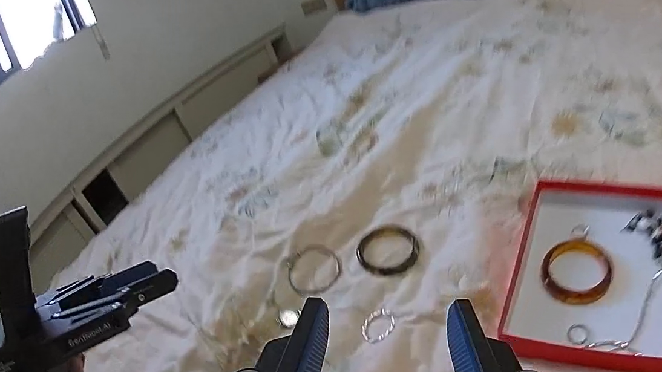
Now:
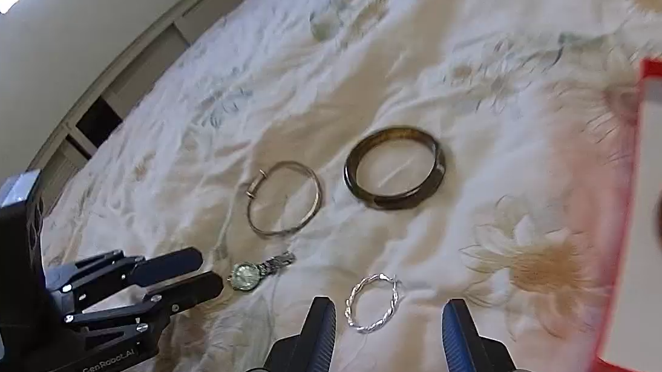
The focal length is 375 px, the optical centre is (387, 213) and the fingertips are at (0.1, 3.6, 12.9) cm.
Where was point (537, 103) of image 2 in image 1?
[475, 210]
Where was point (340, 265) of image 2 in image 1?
[358, 307]
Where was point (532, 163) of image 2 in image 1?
[469, 245]
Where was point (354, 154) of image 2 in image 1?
[362, 242]
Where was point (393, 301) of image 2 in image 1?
[391, 324]
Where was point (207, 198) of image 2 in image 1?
[255, 267]
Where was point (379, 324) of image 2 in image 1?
[383, 337]
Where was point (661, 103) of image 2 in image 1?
[551, 205]
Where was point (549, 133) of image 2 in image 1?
[480, 228]
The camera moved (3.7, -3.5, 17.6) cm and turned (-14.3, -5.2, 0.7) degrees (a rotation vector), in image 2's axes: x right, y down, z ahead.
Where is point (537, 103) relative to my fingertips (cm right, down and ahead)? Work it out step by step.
Same point in image 1: (475, 210)
Lens distortion: too large to triangulate
Estimated depth ≈ 25.0 cm
Right of the camera ≈ 11.0 cm
Down from the camera ≈ -8.1 cm
Offset = (right, down, depth) - fingertips = (11.0, -8.1, 25.0) - (0.1, 3.6, 12.9) = (10.9, -11.7, 12.1) cm
Would the fingertips close on that exact spot? no
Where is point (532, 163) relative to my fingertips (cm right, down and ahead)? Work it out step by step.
Same point in image 1: (469, 245)
Lens distortion: too large to triangulate
Estimated depth ≈ 22.6 cm
Right of the camera ≈ 9.3 cm
Down from the camera ≈ -3.2 cm
Offset = (right, down, depth) - fingertips = (9.3, -3.2, 22.6) - (0.1, 3.6, 12.9) = (9.2, -6.8, 9.7) cm
Would the fingertips close on that exact spot? no
